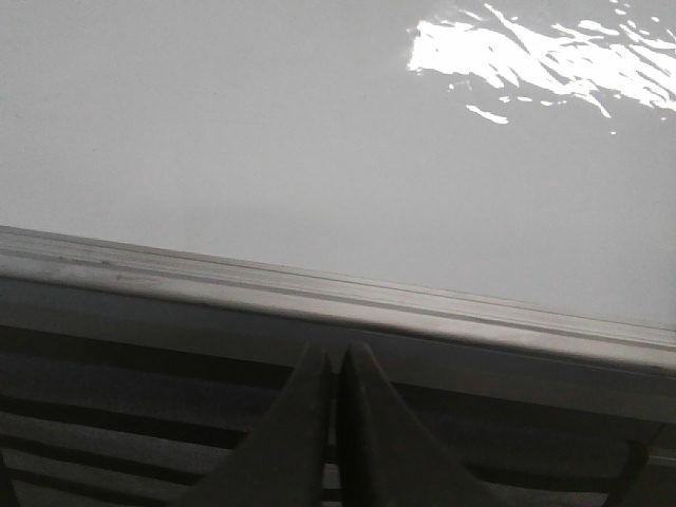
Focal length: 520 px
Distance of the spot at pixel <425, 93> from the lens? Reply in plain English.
It's about 0.224 meters away.
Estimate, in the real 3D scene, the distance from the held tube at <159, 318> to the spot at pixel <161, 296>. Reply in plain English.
This photo doesn't show any held tube.
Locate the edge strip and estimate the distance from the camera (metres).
<338, 306>, 0.215 meters
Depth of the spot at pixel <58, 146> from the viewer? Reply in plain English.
Estimated at 0.220 meters.
